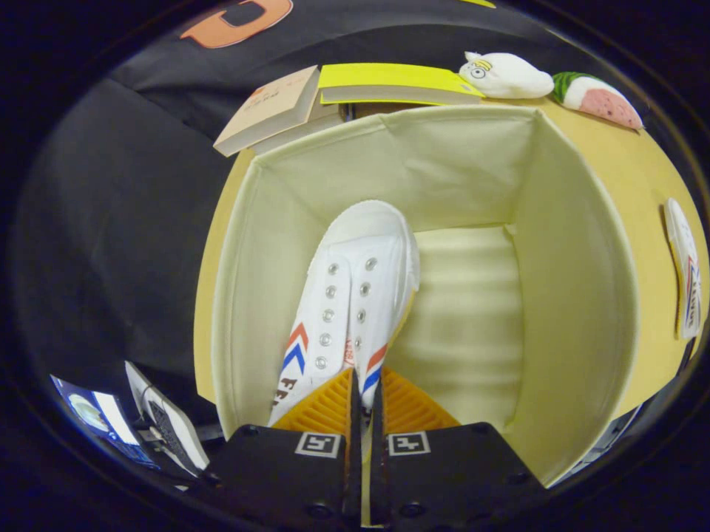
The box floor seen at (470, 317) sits 20.1 cm from the camera.
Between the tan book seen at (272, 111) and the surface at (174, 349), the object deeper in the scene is the surface at (174, 349).
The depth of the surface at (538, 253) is 13.8 cm.
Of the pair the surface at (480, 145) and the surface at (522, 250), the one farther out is the surface at (522, 250).
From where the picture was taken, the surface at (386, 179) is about 15.6 cm away.
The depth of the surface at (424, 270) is 23.7 cm.
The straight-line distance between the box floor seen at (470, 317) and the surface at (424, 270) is 7.3 cm.
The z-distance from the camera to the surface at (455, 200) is 17.6 cm.
